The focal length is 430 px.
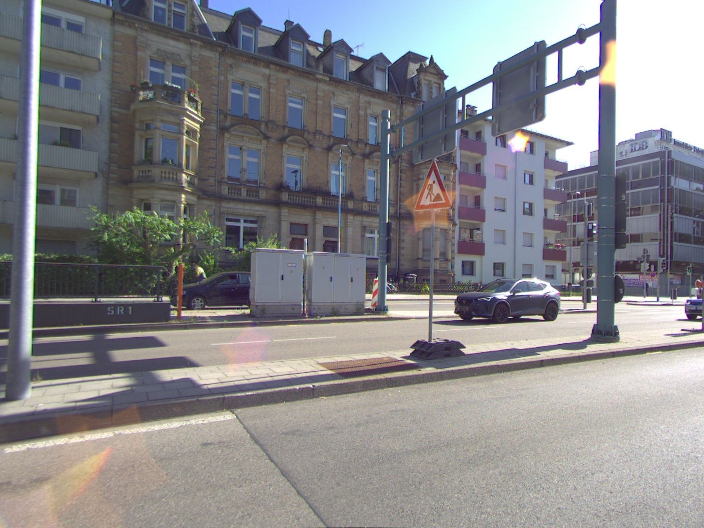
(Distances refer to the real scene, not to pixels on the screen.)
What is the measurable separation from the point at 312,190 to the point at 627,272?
152 feet

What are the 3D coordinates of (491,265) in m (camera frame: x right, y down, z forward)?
(12.23, 0.15, 37.78)

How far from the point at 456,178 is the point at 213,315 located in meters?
26.7

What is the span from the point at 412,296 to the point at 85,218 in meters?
17.9

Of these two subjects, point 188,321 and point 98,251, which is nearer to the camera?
point 188,321

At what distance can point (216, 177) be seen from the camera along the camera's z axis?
86.2ft

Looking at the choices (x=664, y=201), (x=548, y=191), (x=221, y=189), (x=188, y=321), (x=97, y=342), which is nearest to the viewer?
(x=97, y=342)

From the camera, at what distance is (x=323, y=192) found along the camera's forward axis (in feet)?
96.2

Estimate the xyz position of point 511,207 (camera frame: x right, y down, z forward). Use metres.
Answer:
(14.23, -4.81, 38.57)

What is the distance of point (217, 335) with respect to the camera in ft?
34.1

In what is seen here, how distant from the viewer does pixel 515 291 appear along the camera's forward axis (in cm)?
1551

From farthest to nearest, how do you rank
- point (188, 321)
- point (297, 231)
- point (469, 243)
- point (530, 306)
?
point (469, 243), point (297, 231), point (530, 306), point (188, 321)

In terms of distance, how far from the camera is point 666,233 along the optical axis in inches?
2022

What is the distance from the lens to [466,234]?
3587 cm

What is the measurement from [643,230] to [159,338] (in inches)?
2343

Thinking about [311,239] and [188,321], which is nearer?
[188,321]

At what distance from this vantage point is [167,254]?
22.4 m

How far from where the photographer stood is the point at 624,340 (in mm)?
8654

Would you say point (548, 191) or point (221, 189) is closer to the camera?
point (221, 189)

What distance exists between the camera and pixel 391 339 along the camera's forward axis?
9.82 metres

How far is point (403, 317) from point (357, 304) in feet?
5.70

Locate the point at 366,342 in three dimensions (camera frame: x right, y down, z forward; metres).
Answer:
(0.31, 1.58, 9.03)

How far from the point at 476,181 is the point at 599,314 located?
2918 centimetres
